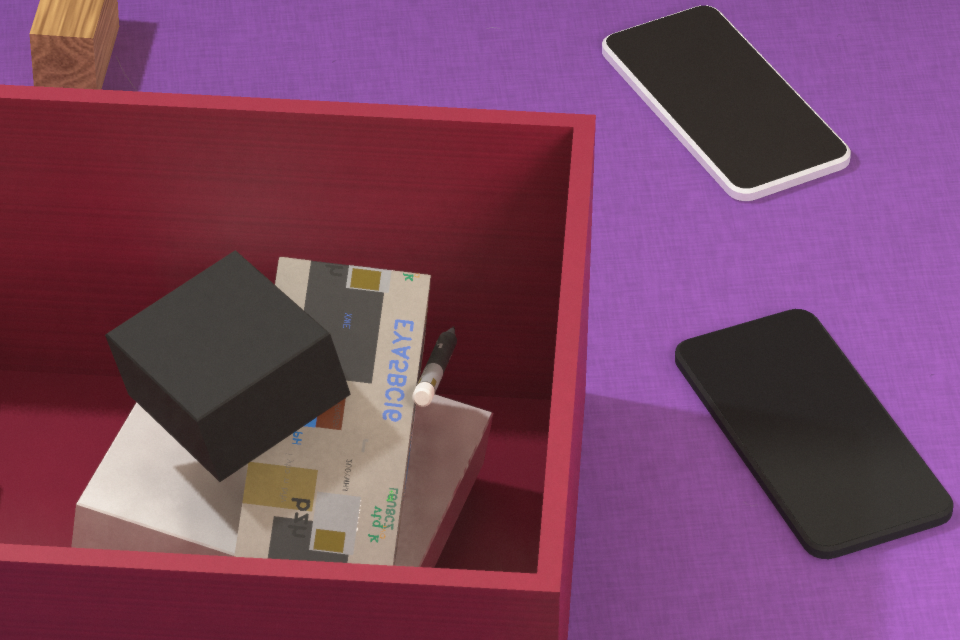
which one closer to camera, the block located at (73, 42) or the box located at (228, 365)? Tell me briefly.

The box.

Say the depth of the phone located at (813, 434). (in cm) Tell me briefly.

185cm or so.

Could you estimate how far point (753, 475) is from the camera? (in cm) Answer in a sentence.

It's 183cm away.

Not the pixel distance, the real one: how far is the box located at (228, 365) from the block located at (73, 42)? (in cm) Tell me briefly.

roughly 40cm

